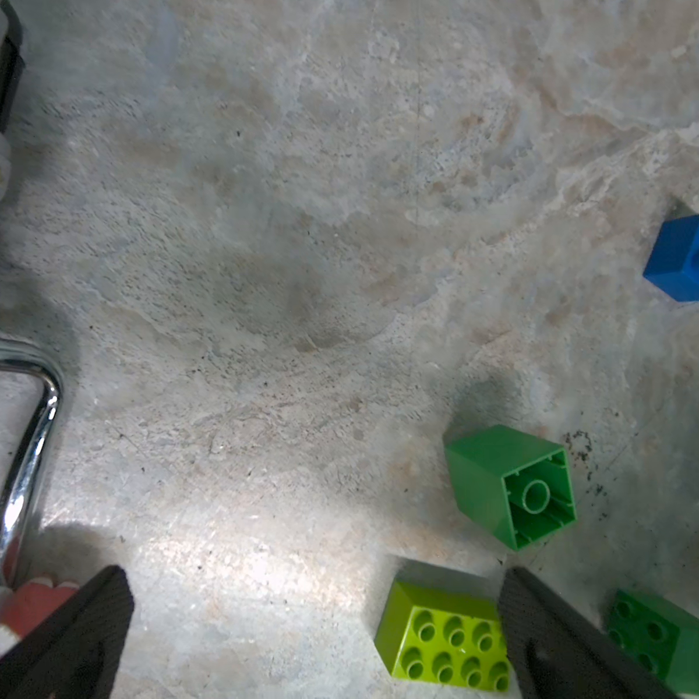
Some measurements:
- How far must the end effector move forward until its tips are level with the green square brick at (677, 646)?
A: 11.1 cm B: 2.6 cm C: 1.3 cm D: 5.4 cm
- D
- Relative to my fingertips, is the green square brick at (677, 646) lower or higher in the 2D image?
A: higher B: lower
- B
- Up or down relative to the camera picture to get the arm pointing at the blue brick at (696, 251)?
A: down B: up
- B
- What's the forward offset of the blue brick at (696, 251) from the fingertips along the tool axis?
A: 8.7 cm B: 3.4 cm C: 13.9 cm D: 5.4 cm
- C
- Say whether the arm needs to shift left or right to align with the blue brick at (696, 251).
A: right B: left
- A
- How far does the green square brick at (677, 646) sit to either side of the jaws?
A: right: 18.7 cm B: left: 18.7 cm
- A
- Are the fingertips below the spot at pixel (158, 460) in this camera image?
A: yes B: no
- A
